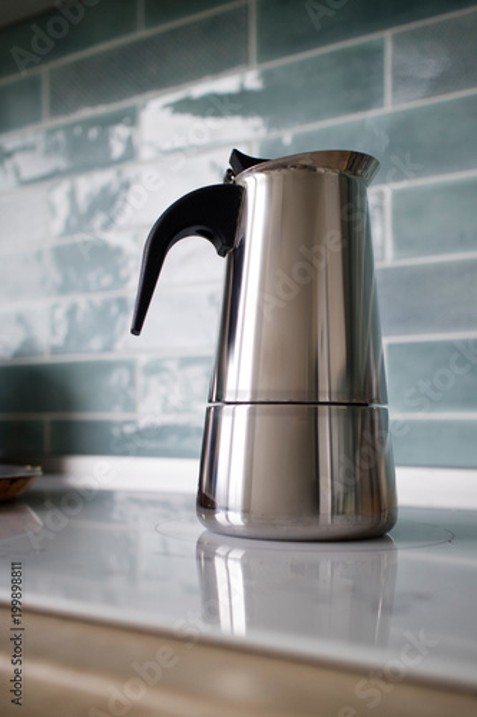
How broad is the stainless steel coffee maker at (290, 349)?
=> 0.127m.
Can u tell how long the ridged base of pot at (297, 472) is
=> 0.096m.
Can you tell how far the ridged base of pot at (297, 472) is from the camera?
=> 0.499m.
Estimate how far from the lens the blue green tile at (268, 98) is.
=> 0.751m.
Give the true size of the stainless steel coffee maker at (290, 349) along its longest axis.
=> 0.196m.
If you stretched a string from the black plastic handle at (182, 224) straight to the blue green tile at (268, 98), how long would it be?
=> 0.255m.
The black plastic handle at (182, 224) — how long is it?
=> 0.095m.
